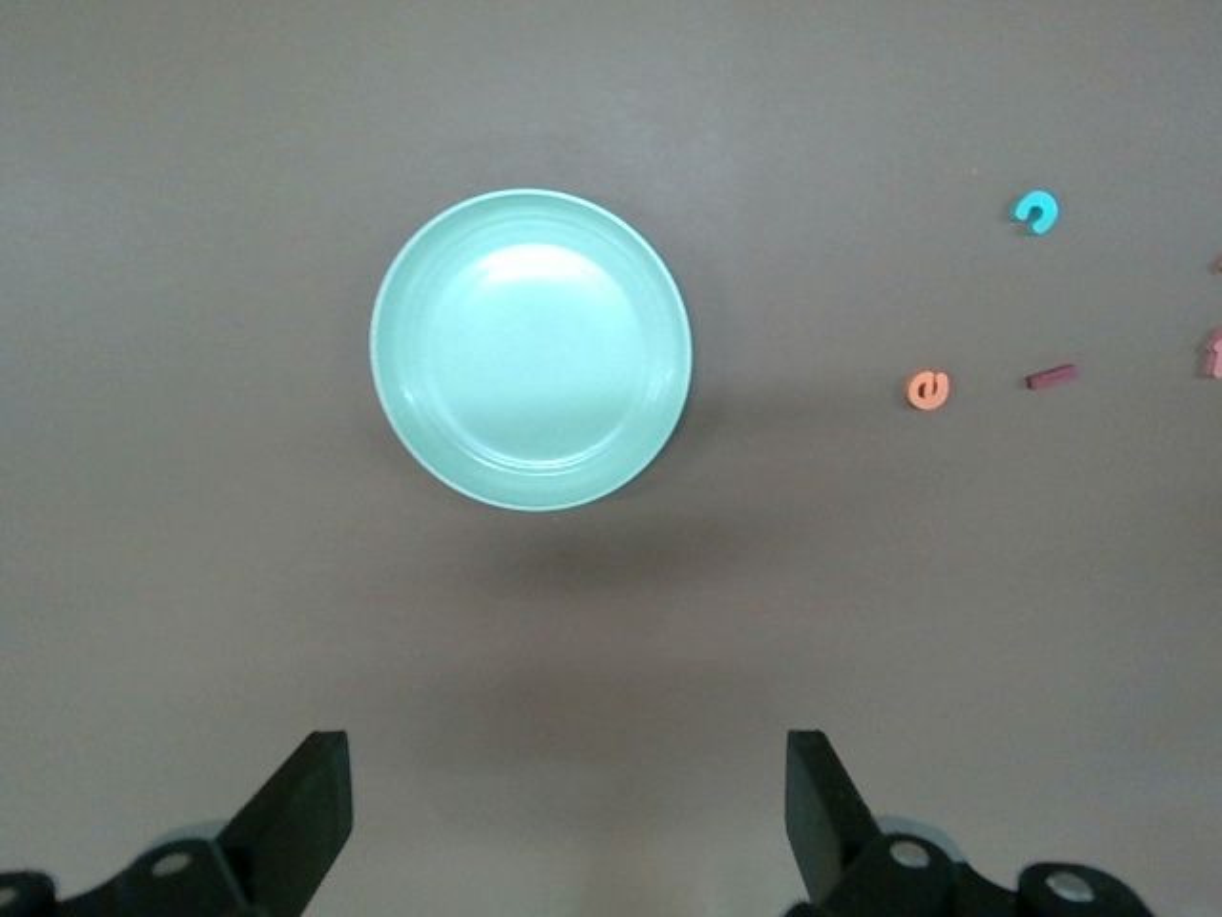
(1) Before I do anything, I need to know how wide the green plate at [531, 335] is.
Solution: Approx. 19.6cm
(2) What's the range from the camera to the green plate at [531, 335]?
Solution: Approx. 47.2cm
